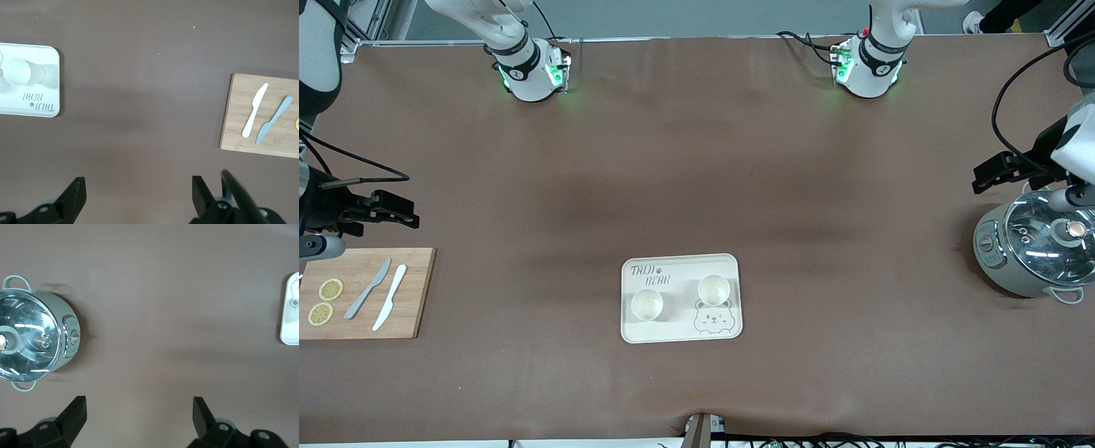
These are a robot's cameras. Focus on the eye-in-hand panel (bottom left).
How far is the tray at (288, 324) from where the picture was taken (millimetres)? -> ~561 mm.
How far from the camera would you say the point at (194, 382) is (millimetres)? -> ~607 mm.
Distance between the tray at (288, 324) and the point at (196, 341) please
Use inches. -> ~11.4 in.
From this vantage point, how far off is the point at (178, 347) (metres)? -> ~0.588 m.
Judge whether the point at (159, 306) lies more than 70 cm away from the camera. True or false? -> False.
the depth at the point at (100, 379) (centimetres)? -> ~61.6 cm.
